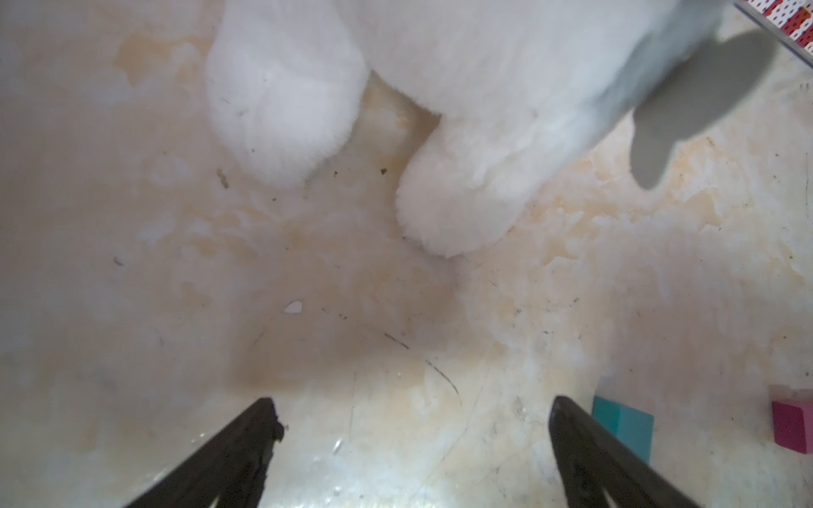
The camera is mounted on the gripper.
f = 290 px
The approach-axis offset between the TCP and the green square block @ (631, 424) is 36 mm.
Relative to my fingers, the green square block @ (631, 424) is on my right.
